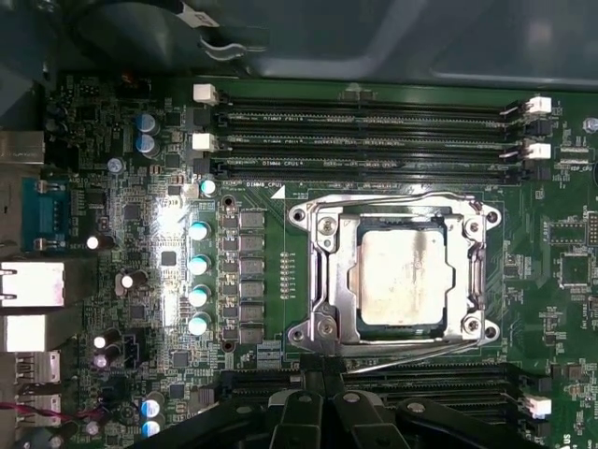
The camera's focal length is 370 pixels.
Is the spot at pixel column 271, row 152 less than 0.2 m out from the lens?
yes
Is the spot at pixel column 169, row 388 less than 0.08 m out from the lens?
no
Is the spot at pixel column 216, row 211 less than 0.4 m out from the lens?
yes
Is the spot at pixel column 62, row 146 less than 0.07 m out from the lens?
no
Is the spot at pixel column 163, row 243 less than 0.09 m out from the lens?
no
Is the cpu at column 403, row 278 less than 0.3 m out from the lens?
yes
